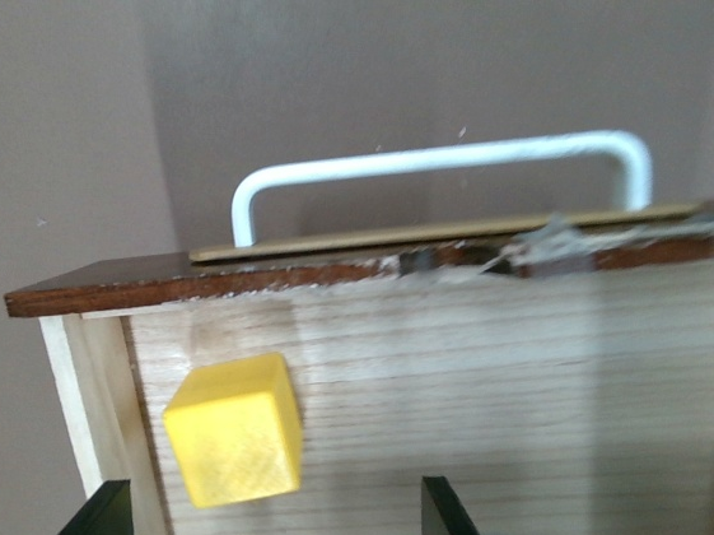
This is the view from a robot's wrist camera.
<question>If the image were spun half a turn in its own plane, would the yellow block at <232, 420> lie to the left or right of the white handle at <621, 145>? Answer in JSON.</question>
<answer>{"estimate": "right"}</answer>
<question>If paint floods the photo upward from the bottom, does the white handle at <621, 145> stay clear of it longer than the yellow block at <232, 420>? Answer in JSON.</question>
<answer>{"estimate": "yes"}</answer>
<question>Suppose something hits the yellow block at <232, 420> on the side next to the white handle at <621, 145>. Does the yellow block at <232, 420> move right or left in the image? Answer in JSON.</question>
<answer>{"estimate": "left"}</answer>
